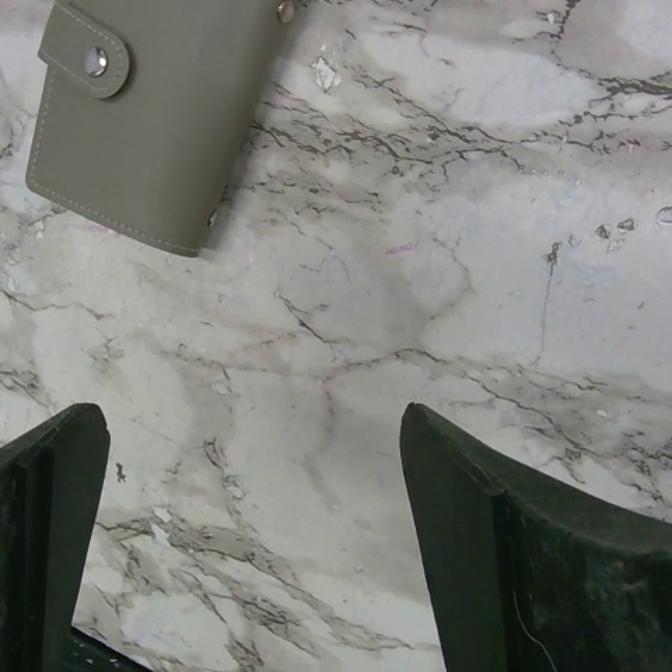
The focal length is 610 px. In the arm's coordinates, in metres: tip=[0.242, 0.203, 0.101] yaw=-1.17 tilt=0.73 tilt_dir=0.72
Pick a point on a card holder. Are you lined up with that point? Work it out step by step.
Card holder: pixel (158, 66)
Going straight down, the gripper lands at: (321, 346)
Offset right in the picture ≈ -0.050 m
Offset up in the picture ≈ 0.098 m
Picture right, in the arm's axes = (cos(yaw), sin(yaw)) = (cos(-1.17), sin(-1.17)) = (0.390, -0.921)
Picture up, in the arm's axes = (-sin(yaw), cos(yaw)) = (0.921, 0.390)
Move = offset right × picture right + offset up × picture up = -0.050 × (0.390, -0.921) + 0.098 × (0.921, 0.390) = (0.071, 0.084) m
New position = tip + move = (0.242, 0.203) + (0.071, 0.084) = (0.313, 0.287) m
Distance to move = √(0.071² + 0.084²) = 0.110 m
Lined up (within 0.02 m)? 0.110 ≥ 0.02, so no
